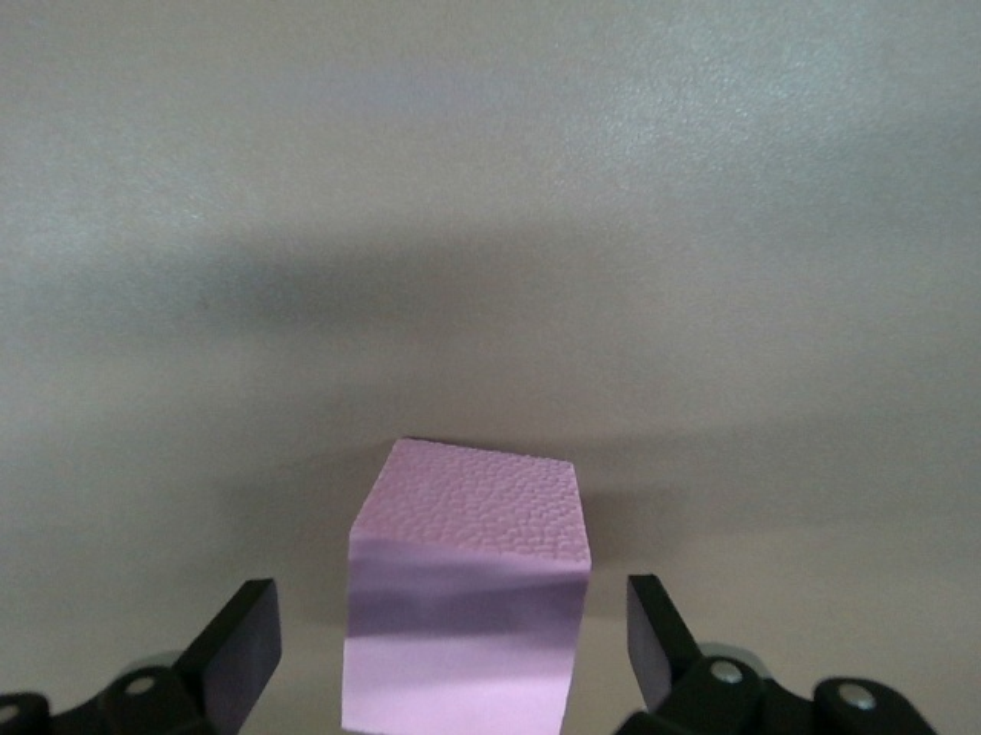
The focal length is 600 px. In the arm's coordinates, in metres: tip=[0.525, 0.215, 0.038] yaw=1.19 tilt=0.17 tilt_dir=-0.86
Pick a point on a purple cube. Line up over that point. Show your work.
Purple cube: at (468, 581)
Where the gripper would land: (455, 585)
Offset right in the picture ≈ 0.007 m
Offset up in the picture ≈ 0.018 m
Picture right, in the arm's axes = (cos(yaw), sin(yaw)) = (cos(1.19), sin(1.19)) = (0.372, 0.928)
Picture up, in the arm's axes = (-sin(yaw), cos(yaw)) = (-0.928, 0.372)
Move = offset right · picture right + offset up · picture up = 0.007 · (0.372, 0.928) + 0.018 · (-0.928, 0.372) = (-0.014, 0.013) m
New position = tip + move = (0.525, 0.215) + (-0.014, 0.013) = (0.511, 0.228) m
Length of the move = √((-0.014)² + 0.013²) = 0.019 m
Lined up to begin with (within 0.02 m)? 0.019 < 0.02, so yes
